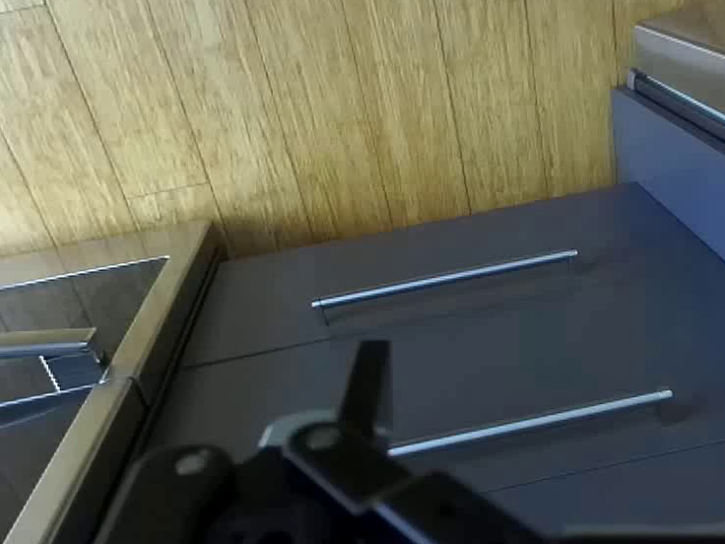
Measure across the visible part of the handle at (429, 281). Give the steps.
Real size ≈ 34.3 cm
Edge pixels: (311, 305), (578, 252)
Apparent size = √((578 - 311)² + (305 - 252)²) = 272 px
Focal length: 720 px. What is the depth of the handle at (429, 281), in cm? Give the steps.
Depth = focal length × real size / apparent size = 720 × 34.3 / 272 = 90.8 cm
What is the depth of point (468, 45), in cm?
111.8
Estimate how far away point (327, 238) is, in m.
1.236
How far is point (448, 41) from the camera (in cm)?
111.3
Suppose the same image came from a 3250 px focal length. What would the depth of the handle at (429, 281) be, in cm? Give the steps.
Depth = focal length × real size / apparent size = 3250 × 34.3 / 272 = 409.8 cm
